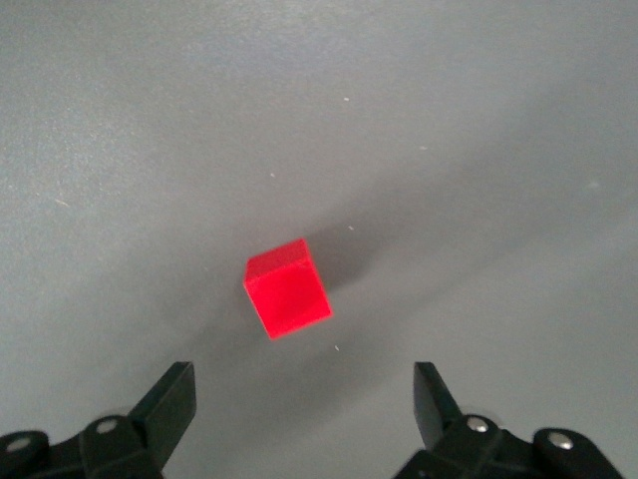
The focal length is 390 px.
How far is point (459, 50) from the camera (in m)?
0.203
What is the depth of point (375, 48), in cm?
19.8
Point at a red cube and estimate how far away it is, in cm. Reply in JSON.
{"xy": [282, 281], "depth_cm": 18.4}
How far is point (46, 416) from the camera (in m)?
0.232
